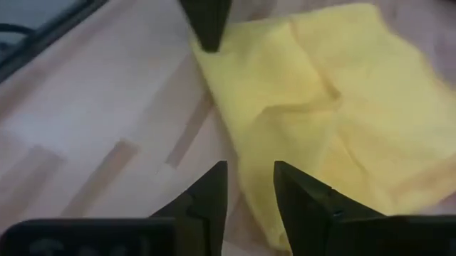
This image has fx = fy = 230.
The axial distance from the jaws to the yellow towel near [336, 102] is eighty-three millimetres.
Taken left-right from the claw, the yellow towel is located seventy-five millimetres right.
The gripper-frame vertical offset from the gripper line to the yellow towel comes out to eleven millimetres up.
